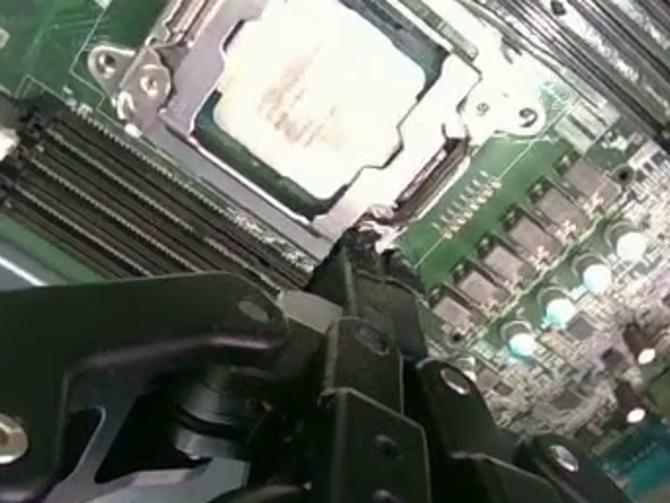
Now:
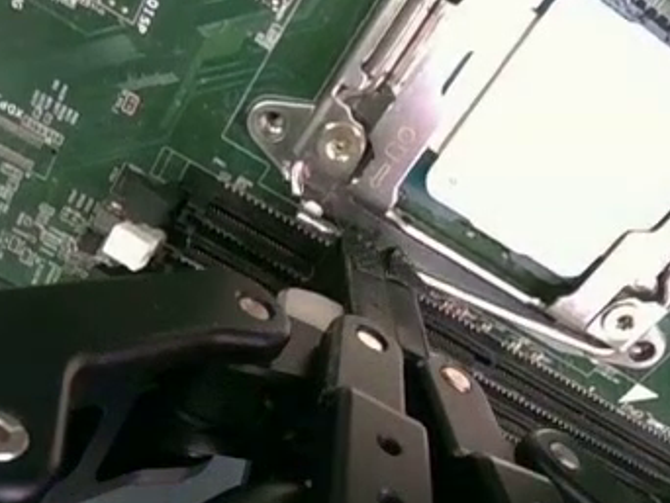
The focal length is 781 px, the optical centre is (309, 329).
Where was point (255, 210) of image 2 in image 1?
[93, 129]
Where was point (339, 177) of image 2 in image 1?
[153, 107]
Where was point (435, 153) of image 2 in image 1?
[220, 93]
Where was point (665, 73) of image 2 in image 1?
[378, 49]
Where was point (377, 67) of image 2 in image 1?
[177, 26]
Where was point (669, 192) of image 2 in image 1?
[391, 139]
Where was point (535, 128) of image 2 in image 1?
[290, 81]
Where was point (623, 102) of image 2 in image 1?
[350, 67]
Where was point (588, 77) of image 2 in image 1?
[324, 46]
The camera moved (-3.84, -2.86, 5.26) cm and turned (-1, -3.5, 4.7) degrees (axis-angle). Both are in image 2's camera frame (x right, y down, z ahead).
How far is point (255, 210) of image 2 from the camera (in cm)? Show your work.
In image 1: (93, 129)
Lens distortion: small
With the camera's turn undone = (93, 129) rotated by (1, 3.5, -4.7) degrees = (127, 134)
Disparity in x = 127 - 255 = -128 px
Pixels from centre = 127 - 309 = -182 px
Depth = (focal length × move right - pixels from centre × move ahead) / disparity = (781 × (-3.84) - (-182) × 5.26) / (-128) = (-2999.04 - (-957.32)) / (-128) = -2041.72 / (-128) = 16.0 cm
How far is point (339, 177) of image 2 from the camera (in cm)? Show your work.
In image 1: (153, 107)
Lens distortion: small
With the camera's turn undone = (153, 107) rotated by (1, 3.5, -4.7) degrees = (183, 106)
Disparity in x = 183 - 339 = -156 px
Pixels from centre = 183 - 309 = -126 px
Depth = (focal length × move right - pixels from centre × move ahead) / disparity = (781 × (-3.84) - (-126) × 5.26) / (-156) = (-2999.04 - (-662.76)) / (-156) = -2336.28 / (-156) = 15.0 cm
